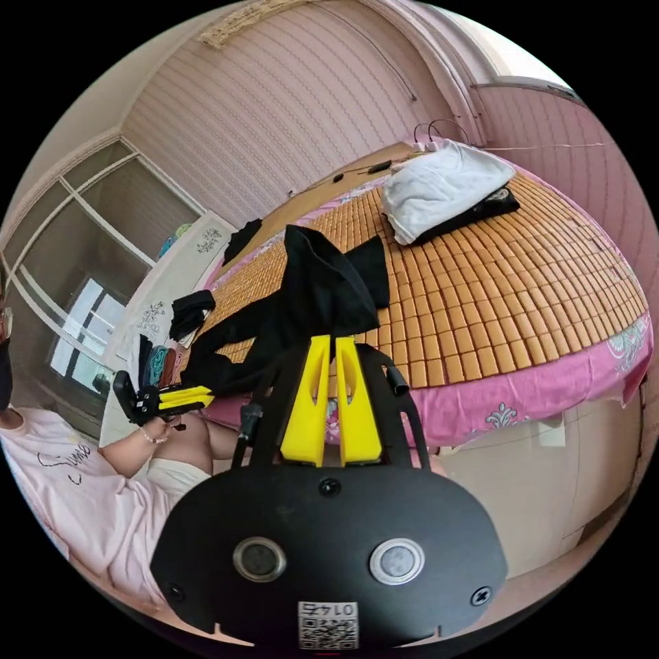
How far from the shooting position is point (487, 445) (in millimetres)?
396

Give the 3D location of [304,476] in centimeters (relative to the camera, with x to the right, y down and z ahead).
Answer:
(-0.8, 4.0, 4.7)

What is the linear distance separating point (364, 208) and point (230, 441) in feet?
2.971

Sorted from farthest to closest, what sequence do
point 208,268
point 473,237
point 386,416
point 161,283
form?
point 208,268, point 161,283, point 473,237, point 386,416

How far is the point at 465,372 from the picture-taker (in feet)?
0.624

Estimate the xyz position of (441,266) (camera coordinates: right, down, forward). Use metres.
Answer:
(0.183, -0.119, 0.280)

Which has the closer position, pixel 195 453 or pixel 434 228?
pixel 434 228

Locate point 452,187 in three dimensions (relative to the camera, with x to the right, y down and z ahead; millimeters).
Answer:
(240, -300, 269)

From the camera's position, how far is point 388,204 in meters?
0.373

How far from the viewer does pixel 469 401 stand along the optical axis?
180 millimetres

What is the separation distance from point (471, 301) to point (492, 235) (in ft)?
0.556

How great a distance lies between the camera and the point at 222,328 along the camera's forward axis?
63.6 cm

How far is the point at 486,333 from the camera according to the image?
195 millimetres

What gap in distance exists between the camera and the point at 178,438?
39.9 cm

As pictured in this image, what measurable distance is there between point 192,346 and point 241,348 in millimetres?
526

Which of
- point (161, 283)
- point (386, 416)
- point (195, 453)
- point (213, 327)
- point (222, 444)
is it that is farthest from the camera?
point (161, 283)

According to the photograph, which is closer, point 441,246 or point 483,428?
point 483,428

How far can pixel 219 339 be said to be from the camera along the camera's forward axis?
61.8 centimetres

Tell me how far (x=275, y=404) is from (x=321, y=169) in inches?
72.88

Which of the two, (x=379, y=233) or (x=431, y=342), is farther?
(x=379, y=233)

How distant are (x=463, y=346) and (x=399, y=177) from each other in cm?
39.5

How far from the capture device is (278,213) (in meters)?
1.330

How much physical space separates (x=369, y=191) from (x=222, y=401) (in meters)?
0.868
